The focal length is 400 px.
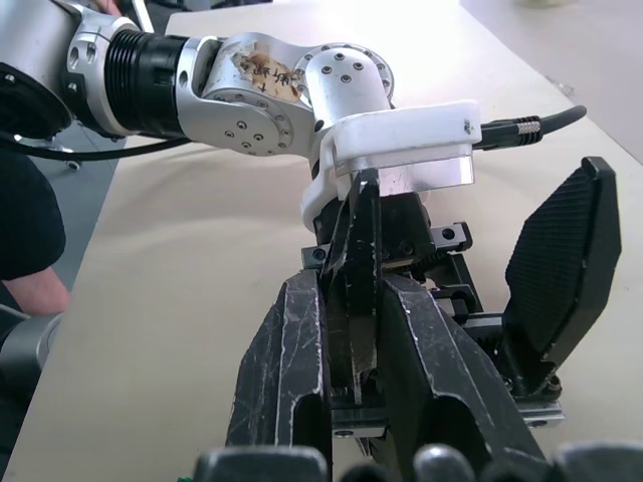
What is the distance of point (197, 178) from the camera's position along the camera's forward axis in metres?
0.284

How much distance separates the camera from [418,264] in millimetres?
157

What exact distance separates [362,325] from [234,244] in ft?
0.552

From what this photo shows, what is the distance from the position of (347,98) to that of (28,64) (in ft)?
0.540

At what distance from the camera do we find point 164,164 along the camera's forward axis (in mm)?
296

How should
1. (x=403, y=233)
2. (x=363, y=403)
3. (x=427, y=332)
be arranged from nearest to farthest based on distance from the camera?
(x=427, y=332)
(x=363, y=403)
(x=403, y=233)

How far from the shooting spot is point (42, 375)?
0.190m

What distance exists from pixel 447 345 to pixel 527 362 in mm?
58

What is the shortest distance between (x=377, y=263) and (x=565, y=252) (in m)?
0.045

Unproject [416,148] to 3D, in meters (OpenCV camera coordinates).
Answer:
(0.028, -0.027, 0.118)

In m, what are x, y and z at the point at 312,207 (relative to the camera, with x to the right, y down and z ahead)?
(-0.004, -0.015, 0.183)

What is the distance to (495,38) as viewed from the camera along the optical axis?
0.406 m

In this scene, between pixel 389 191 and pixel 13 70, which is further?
pixel 13 70

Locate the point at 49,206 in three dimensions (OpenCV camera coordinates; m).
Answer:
(-0.491, -0.059, 0.701)

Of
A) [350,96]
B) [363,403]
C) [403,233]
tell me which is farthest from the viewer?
[350,96]

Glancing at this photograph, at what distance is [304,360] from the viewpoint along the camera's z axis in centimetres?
6.2

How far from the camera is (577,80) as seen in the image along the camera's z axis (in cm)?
34.0

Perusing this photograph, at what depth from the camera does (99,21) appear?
0.210 m

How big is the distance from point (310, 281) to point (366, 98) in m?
0.138

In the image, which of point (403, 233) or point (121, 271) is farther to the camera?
point (121, 271)

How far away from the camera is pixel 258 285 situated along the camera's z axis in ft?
0.727

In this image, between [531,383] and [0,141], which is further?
[0,141]

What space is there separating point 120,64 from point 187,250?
0.358 feet
